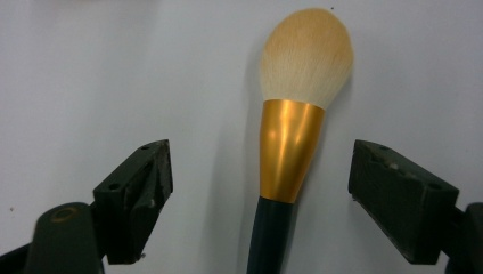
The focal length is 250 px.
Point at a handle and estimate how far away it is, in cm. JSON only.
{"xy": [273, 211], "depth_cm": 11.5}
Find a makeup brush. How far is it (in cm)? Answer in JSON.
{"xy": [308, 56], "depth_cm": 11.3}
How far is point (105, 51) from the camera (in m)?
0.166
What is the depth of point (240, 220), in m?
0.134
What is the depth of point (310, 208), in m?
0.130
